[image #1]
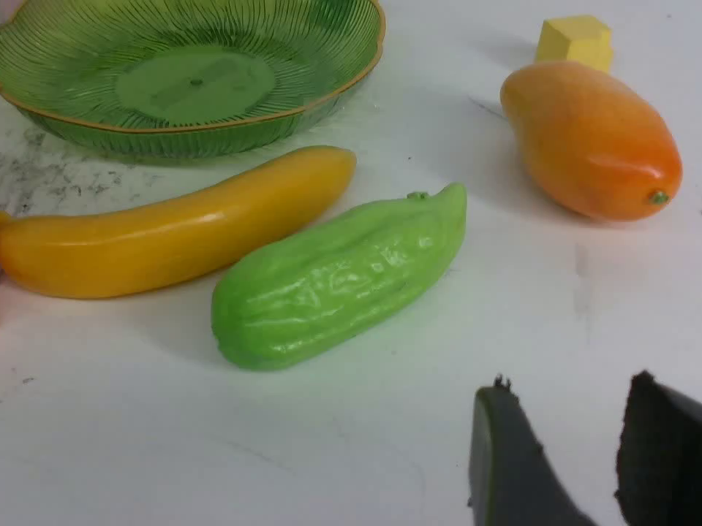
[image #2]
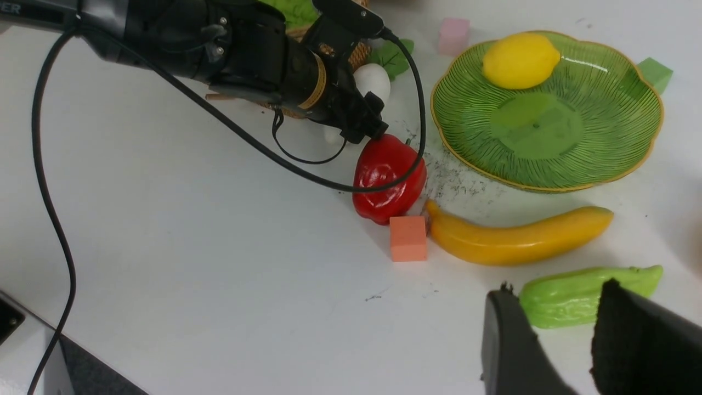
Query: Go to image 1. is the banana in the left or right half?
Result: Left.
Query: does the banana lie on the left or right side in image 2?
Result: Right.
